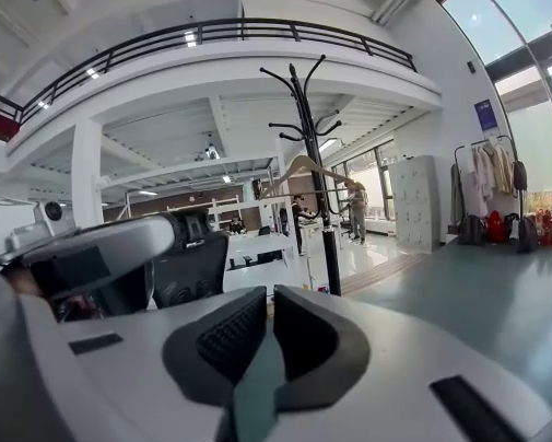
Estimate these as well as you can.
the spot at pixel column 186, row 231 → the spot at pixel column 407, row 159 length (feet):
12.3
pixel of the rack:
column 328, row 241
